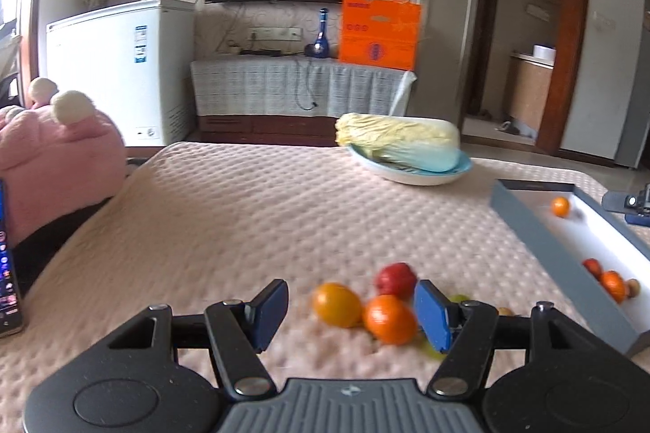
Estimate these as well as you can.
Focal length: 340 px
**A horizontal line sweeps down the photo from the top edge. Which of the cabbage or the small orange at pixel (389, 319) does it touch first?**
The cabbage

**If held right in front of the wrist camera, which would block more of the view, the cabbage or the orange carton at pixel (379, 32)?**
The orange carton

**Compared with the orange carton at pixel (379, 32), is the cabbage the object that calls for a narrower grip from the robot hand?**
Yes

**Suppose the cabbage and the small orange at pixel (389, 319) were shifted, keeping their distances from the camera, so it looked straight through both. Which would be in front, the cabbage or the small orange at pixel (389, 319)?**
The small orange

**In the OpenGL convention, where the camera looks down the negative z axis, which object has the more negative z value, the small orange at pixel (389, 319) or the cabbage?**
The cabbage

